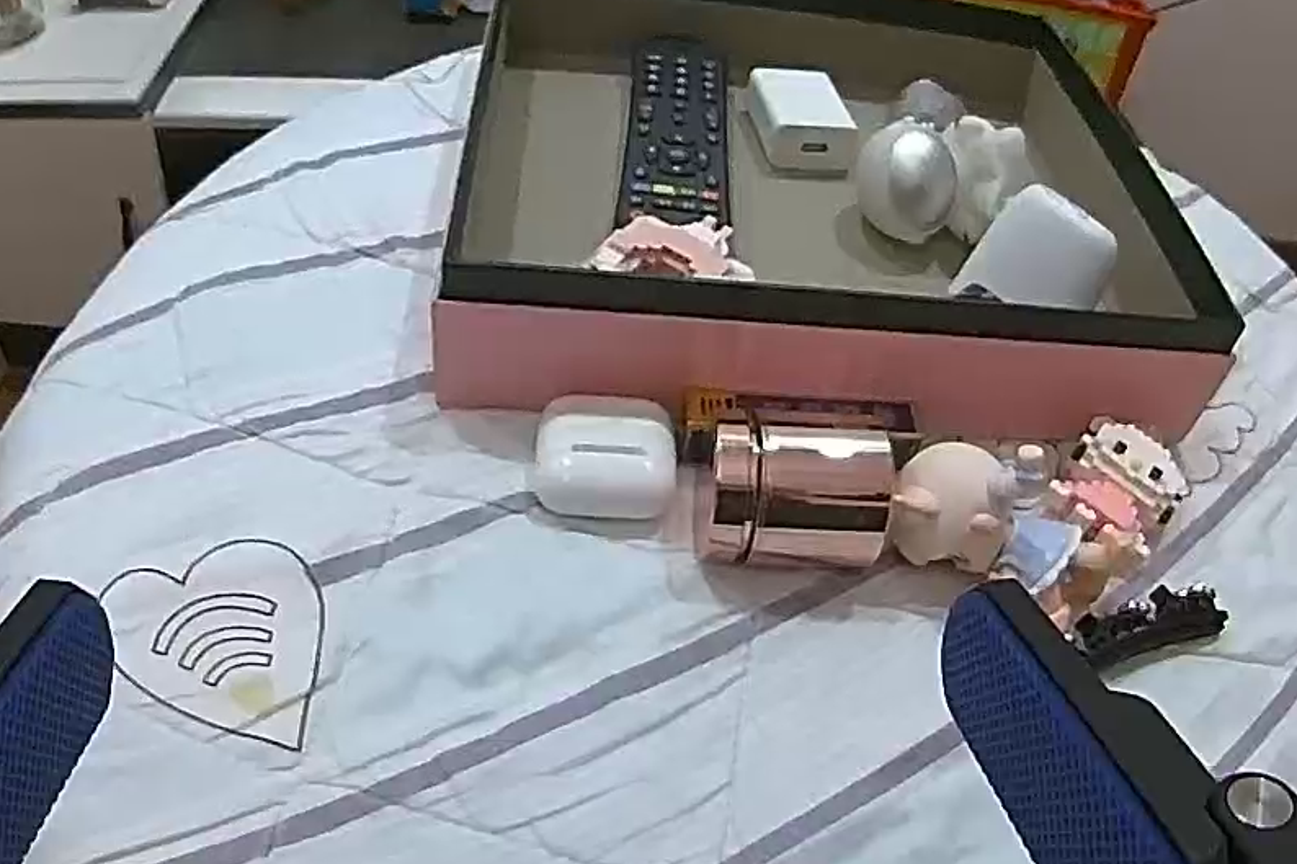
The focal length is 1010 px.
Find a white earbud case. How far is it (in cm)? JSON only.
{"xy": [605, 459], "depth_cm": 29.2}
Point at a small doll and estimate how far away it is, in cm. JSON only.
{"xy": [961, 508], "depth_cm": 27.1}
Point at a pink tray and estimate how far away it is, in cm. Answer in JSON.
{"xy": [806, 361], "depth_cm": 30.7}
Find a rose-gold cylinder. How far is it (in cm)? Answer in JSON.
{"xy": [814, 492], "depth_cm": 26.5}
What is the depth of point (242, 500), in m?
0.292
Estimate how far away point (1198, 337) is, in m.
0.290
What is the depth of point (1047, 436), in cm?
32.2
